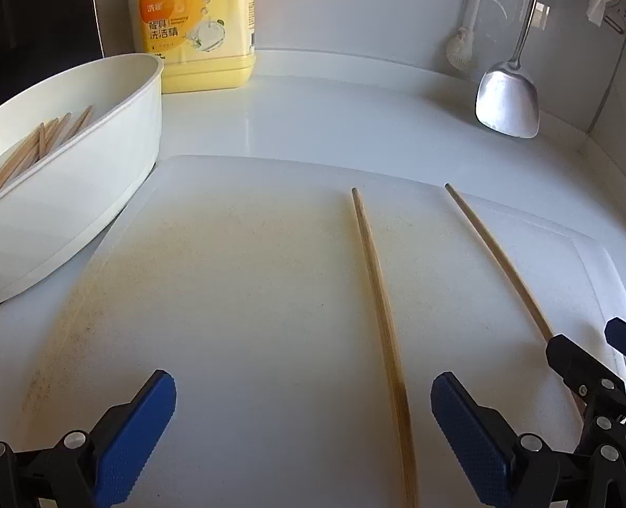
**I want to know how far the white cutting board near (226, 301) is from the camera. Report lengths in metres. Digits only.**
0.144

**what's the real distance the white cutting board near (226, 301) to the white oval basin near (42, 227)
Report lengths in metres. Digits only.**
0.111

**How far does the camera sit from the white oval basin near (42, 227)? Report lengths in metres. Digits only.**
0.125

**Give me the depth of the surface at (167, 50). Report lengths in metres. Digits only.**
0.296

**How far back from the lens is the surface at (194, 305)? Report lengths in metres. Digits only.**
0.140

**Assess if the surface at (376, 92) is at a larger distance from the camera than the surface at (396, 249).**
Yes

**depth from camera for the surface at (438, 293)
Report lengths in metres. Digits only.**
0.155

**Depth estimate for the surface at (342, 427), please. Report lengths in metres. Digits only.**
0.109

